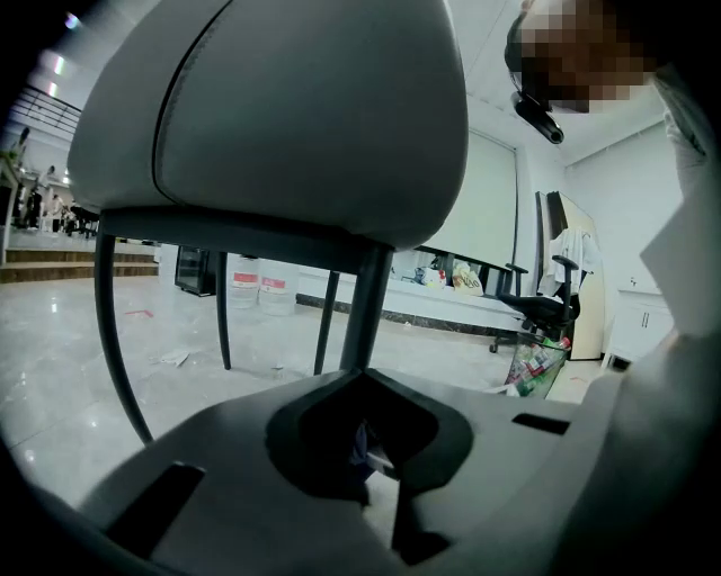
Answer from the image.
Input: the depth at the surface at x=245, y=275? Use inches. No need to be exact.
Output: 40 in
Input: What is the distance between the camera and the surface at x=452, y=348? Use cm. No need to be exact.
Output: 108 cm
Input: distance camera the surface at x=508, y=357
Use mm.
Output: 997 mm
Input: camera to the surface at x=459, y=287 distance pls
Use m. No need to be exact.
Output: 1.64 m
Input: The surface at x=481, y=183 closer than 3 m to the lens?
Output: yes
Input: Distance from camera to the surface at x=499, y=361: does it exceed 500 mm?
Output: yes
